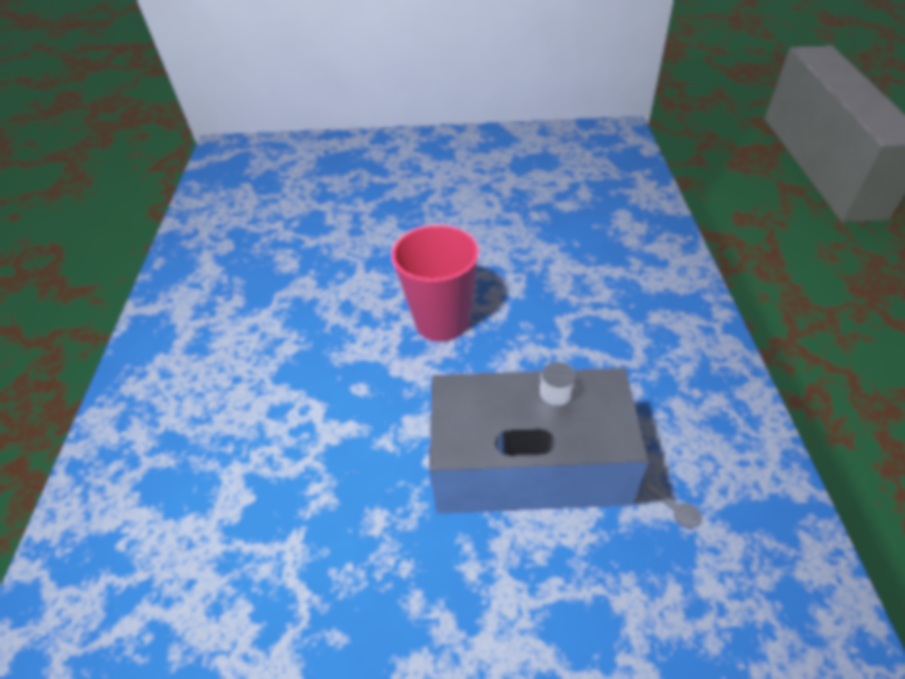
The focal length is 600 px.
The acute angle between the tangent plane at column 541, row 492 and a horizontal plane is 90°.
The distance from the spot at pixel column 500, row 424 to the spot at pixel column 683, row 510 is 0.18 m.
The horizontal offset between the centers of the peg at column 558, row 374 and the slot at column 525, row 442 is 0.06 m.
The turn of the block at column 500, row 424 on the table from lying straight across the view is 0°.
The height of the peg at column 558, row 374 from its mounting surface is 0.02 m.
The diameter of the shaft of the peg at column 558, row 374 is 0.03 m.
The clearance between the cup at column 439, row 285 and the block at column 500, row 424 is 0.10 m.
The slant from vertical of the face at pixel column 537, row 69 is 0°.
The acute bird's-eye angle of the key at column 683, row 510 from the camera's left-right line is 39°.
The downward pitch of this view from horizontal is 47°.
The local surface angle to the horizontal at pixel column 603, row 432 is 0°.
